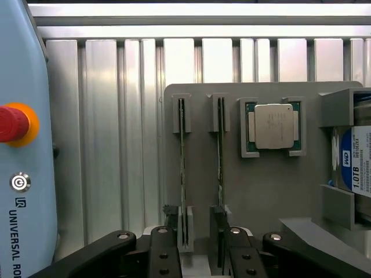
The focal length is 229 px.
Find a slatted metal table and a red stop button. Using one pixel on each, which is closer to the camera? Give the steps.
Slatted metal table: pixel (105, 115), depth ≈ 23.3 cm
Red stop button: pixel (11, 122), depth ≈ 17.5 cm
Comparison: 17.5 < 23.3
Answer: red stop button
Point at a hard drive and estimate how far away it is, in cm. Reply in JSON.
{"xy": [355, 159], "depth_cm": 19.9}
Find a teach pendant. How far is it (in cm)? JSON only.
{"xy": [23, 174], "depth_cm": 19.4}
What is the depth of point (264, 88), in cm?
23.2
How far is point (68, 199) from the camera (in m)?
0.23
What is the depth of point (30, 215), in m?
0.20
